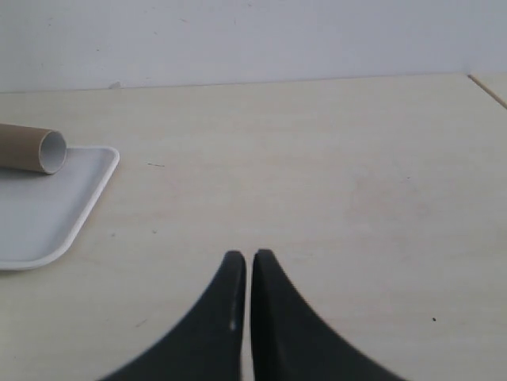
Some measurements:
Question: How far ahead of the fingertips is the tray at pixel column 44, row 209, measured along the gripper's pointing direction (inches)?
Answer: Something like 10.9 in.

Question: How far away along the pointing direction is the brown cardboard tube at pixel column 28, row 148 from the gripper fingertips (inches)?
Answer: The brown cardboard tube at pixel column 28, row 148: 12.8 in.

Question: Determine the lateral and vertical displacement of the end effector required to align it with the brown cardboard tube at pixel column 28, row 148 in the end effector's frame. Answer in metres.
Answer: It's 0.246 m left and 0.055 m down.

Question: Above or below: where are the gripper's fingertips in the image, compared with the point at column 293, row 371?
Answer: The gripper's fingertips appear above the point at column 293, row 371 in the image.

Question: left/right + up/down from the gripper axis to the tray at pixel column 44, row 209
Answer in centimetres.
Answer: Move 21.5 cm left and 10.7 cm down.

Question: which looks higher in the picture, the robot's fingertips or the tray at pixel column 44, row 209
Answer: The tray at pixel column 44, row 209 is higher in the picture.

